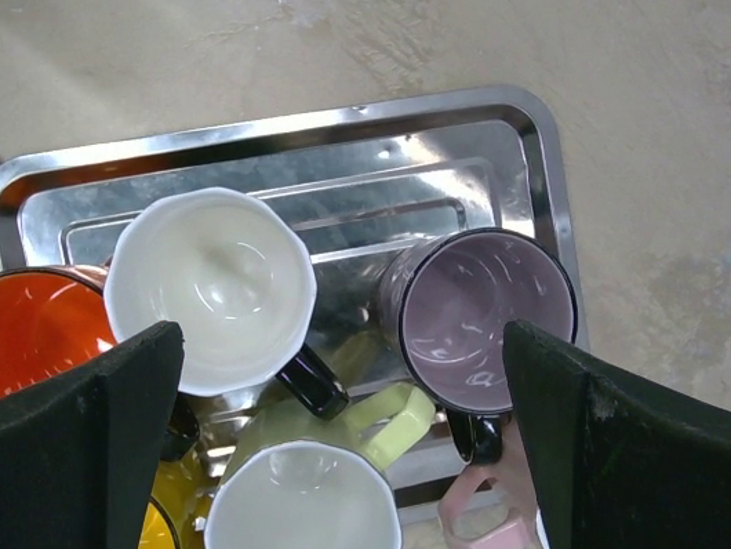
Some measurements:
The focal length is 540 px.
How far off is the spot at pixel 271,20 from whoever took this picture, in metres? 0.324 metres
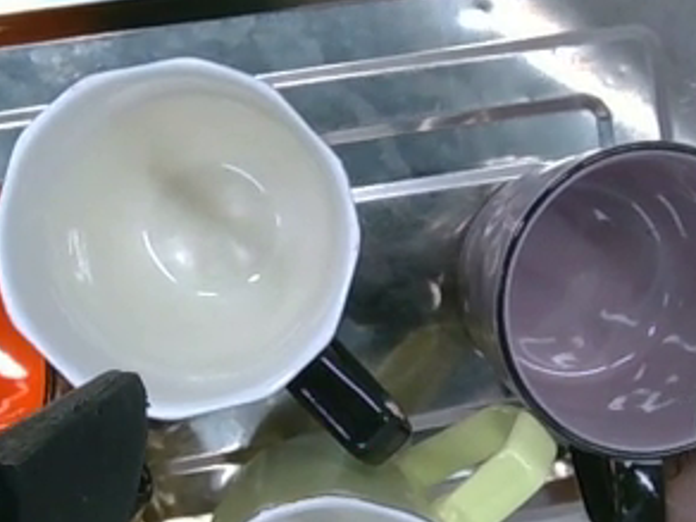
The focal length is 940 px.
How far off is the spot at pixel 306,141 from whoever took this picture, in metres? 0.225 metres
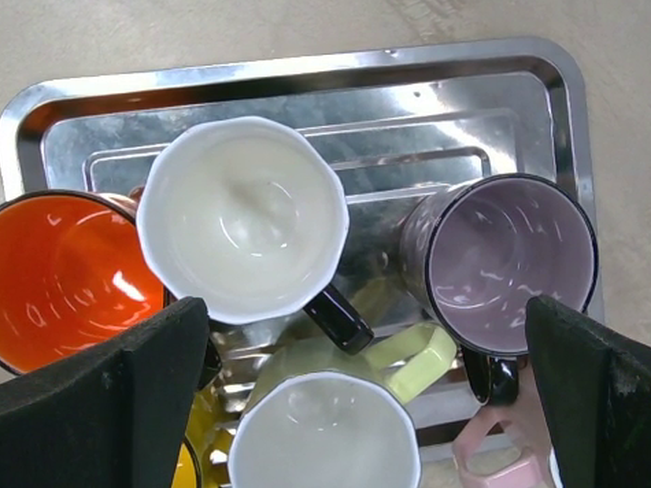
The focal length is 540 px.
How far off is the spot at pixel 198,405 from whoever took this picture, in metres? 0.277 metres
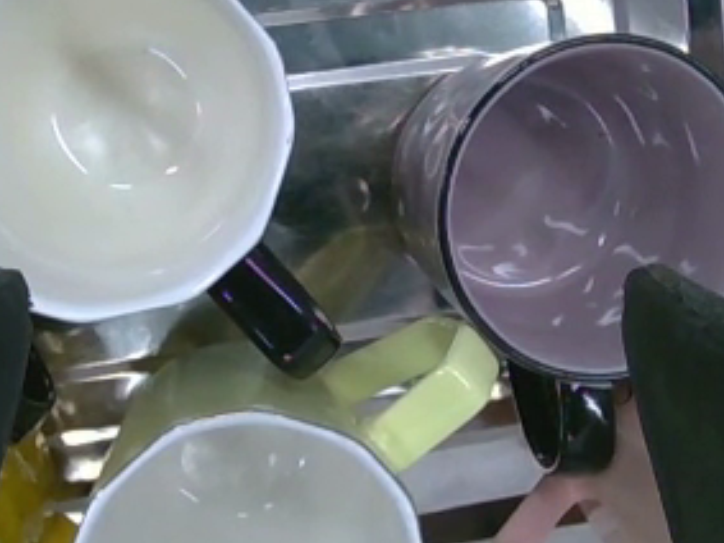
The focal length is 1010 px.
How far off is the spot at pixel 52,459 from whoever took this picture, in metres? 0.335 metres
